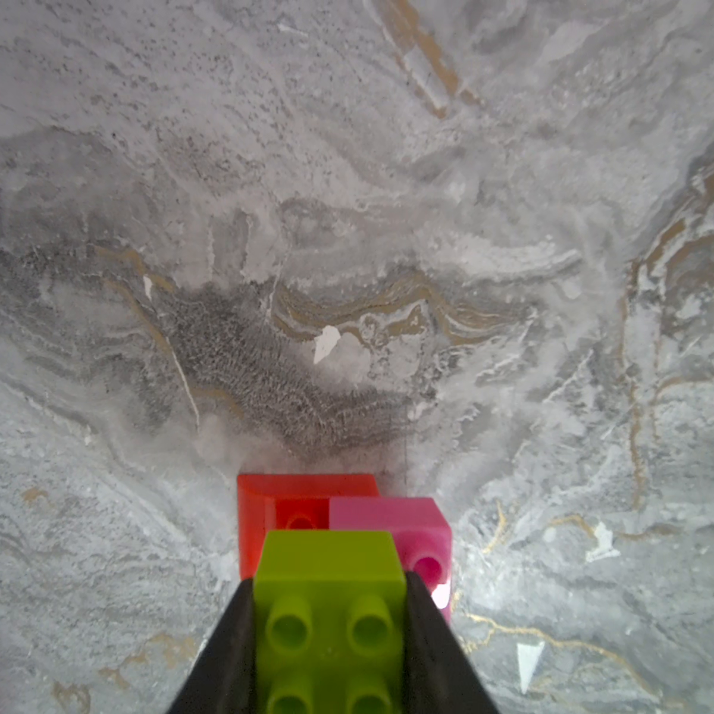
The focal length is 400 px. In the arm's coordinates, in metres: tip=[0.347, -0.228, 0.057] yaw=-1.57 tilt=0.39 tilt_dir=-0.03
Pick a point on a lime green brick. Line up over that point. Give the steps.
Lime green brick: pixel (328, 555)
Where the gripper would land: (329, 592)
Offset right in the picture ~ 0.000 m
Offset up in the picture ~ 0.016 m
Picture right, in the arm's axes = (cos(yaw), sin(yaw)) = (cos(-1.57), sin(-1.57)) = (0.001, -1.000)
Picture up, in the arm's axes = (-sin(yaw), cos(yaw)) = (1.000, 0.001)
Move = offset right * picture right + offset up * picture up = 0.000 * (0.001, -1.000) + 0.016 * (1.000, 0.001) = (0.016, 0.000) m
New position = tip + move = (0.347, -0.228) + (0.016, 0.000) = (0.363, -0.228) m
Length of the move = sqrt(0.016**2 + 0.000**2) = 0.016 m
Lined up before moving (within 0.02 m)? 0.016 < 0.02, so yes
